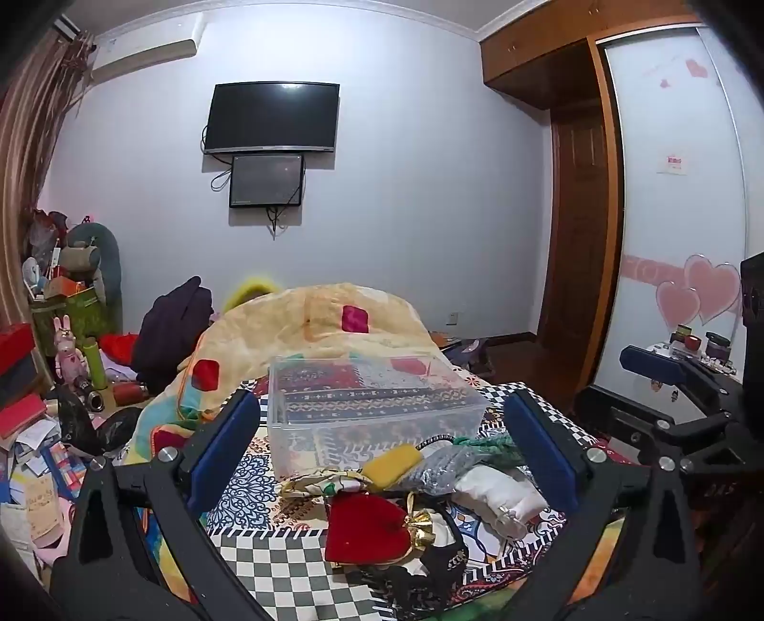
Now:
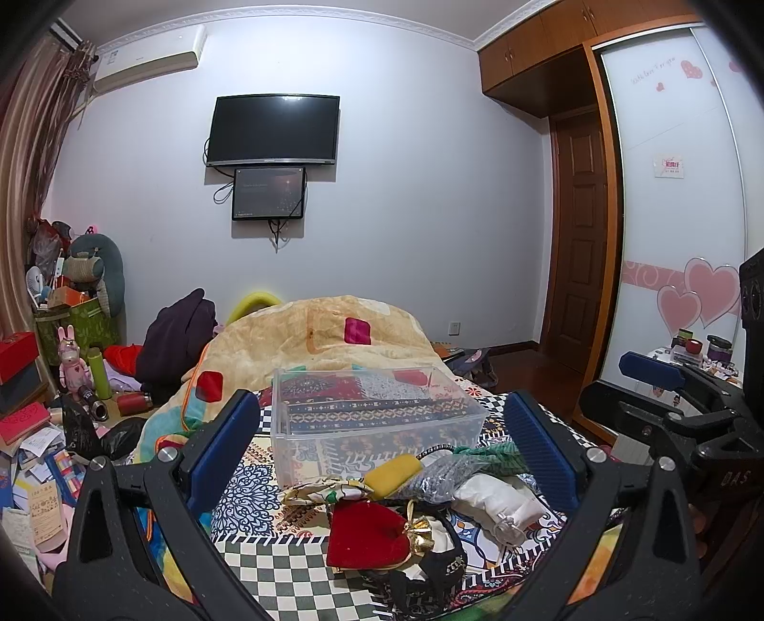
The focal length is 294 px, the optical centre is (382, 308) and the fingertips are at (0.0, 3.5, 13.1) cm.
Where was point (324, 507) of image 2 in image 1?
[321, 498]
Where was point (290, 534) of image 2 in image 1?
[287, 527]
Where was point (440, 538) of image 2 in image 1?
[441, 531]
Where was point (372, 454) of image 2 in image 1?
[370, 444]
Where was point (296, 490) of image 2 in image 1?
[293, 482]
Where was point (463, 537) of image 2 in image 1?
[464, 530]
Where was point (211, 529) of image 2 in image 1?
[207, 522]
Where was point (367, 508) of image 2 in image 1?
[366, 500]
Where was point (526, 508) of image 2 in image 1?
[528, 501]
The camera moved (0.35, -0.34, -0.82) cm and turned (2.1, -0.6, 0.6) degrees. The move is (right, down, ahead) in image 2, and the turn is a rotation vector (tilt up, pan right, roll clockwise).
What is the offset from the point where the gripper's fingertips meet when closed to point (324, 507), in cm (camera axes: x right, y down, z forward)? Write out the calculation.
In image 1: (321, 498)
Lens distortion: too large to triangulate
Depth by eye ≈ 25.0 cm
Right of the camera ≈ -6.1 cm
Down from the camera ≈ 20.6 cm
From the fingertips = (right, down, depth) − fingertips = (-6.1, 20.6, 25.0) − (0.0, 3.5, 13.1) = (-6.1, 17.1, 11.9) cm
Would closing now pinch that exact spot? no
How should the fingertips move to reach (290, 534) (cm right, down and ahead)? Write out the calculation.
In image 1: (287, 527)
Lens distortion: too large to triangulate
Depth by eye ≈ 20.6 cm
Right of the camera ≈ -8.8 cm
Down from the camera ≈ 21.3 cm
From the fingertips = (right, down, depth) − fingertips = (-8.8, 21.3, 20.6) − (0.0, 3.5, 13.1) = (-8.8, 17.8, 7.5) cm
Would closing now pinch that exact spot? no
